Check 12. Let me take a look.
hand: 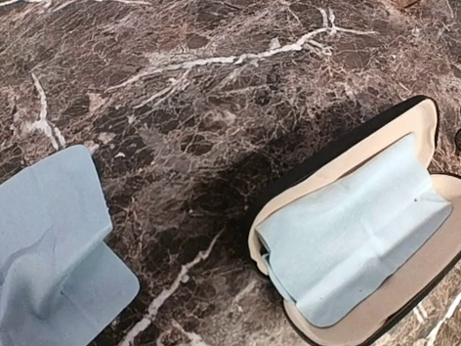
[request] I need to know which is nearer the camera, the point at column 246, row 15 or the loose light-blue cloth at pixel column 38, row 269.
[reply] The loose light-blue cloth at pixel column 38, row 269.
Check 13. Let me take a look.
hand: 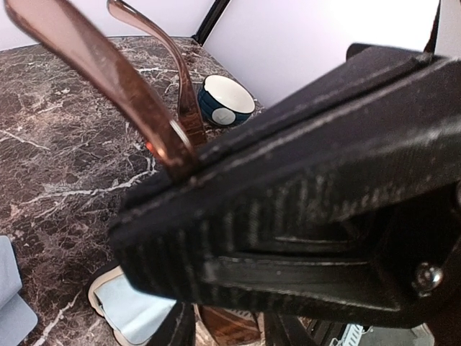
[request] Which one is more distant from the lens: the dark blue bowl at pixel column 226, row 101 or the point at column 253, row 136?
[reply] The dark blue bowl at pixel column 226, row 101.
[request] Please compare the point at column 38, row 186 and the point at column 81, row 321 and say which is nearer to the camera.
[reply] The point at column 81, row 321.
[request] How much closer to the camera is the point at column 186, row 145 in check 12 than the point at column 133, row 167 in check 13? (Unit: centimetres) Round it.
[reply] 12 cm.
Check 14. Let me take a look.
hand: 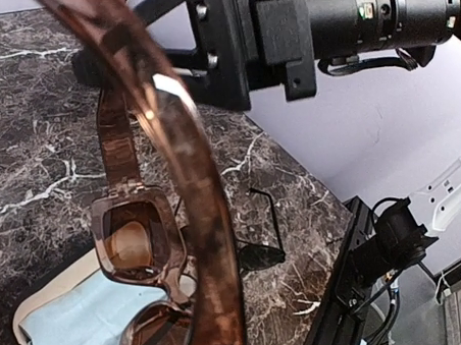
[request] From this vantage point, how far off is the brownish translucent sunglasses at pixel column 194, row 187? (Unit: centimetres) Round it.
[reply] 8 cm.
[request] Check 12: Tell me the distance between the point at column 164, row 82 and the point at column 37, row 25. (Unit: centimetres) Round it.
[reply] 13 cm.
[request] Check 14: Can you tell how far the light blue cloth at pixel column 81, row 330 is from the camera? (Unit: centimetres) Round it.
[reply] 25 cm.
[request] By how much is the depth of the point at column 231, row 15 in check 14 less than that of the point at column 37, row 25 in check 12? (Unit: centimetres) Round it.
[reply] 10 cm.
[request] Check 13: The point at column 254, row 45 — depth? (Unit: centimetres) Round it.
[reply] 67 cm.
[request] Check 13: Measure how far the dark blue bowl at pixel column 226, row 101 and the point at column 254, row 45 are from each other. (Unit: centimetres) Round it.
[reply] 36 cm.
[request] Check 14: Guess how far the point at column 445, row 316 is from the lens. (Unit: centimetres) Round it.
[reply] 61 cm.
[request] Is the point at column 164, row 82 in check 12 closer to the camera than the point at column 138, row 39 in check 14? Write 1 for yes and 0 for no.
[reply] 0
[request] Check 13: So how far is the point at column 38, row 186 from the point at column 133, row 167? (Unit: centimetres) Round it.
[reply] 13 cm.
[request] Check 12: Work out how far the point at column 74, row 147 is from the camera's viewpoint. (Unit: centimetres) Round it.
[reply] 20 cm.
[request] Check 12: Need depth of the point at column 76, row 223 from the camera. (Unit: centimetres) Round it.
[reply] 18 cm.
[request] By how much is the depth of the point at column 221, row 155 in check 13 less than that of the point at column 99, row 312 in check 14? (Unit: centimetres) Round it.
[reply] 23 cm.
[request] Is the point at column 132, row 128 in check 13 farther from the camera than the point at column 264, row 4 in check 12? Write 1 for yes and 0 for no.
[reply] 1
